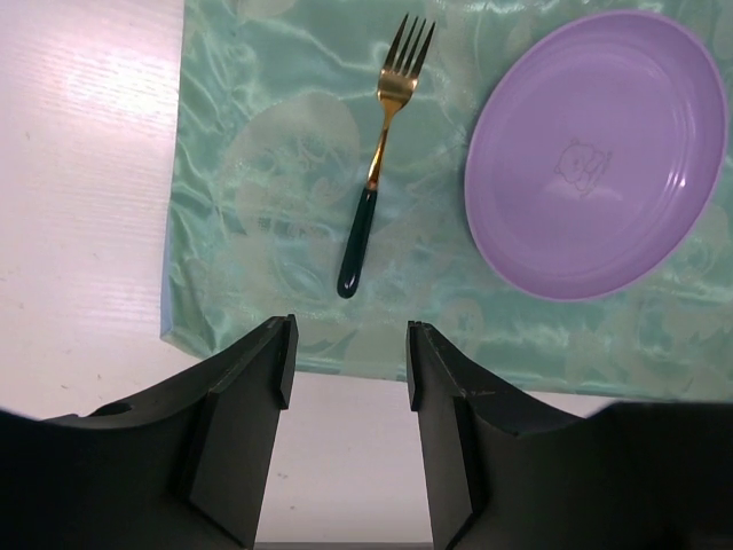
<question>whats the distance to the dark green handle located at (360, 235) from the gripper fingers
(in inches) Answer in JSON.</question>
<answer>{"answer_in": 7.0}</answer>
